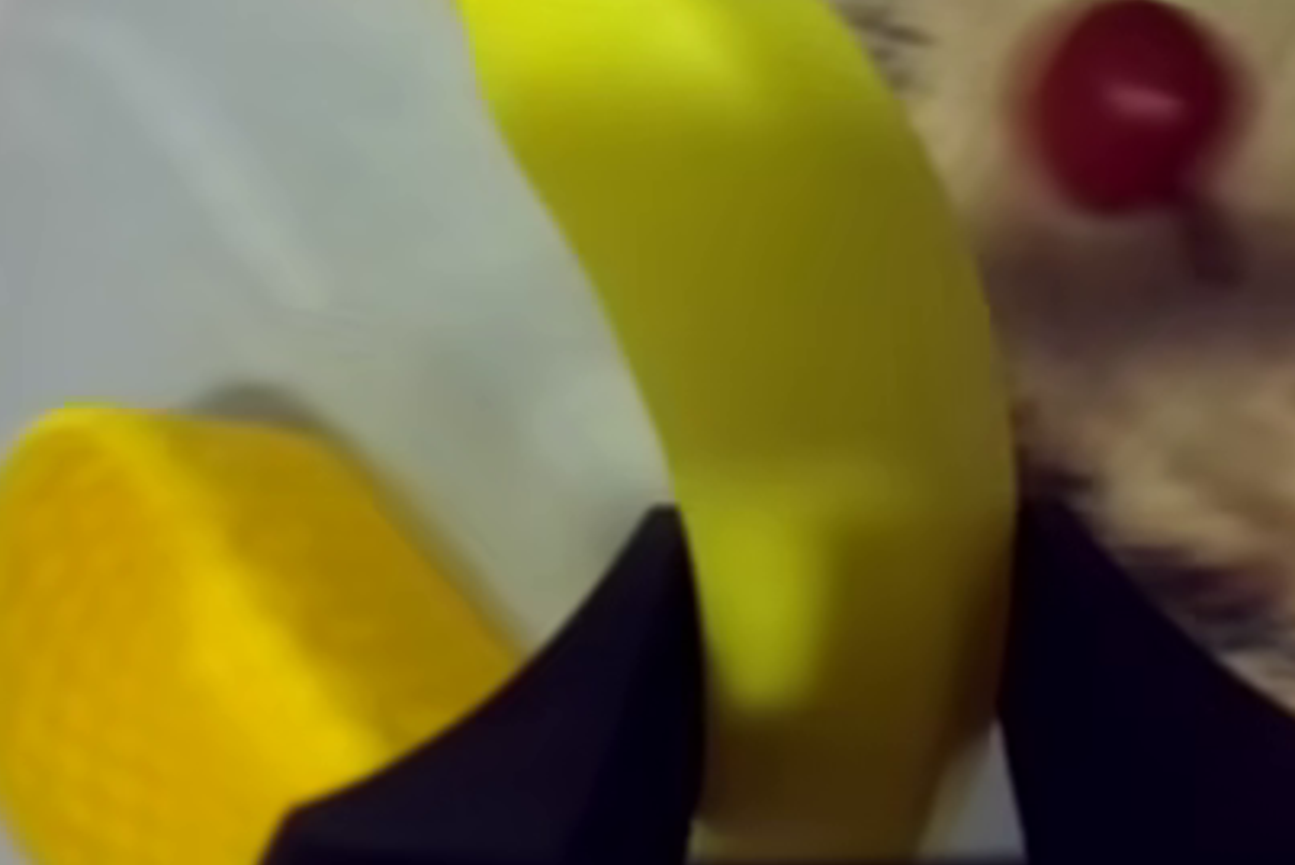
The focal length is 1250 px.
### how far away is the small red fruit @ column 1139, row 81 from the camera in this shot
About 0.27 meters

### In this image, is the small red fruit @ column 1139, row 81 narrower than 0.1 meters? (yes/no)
Yes

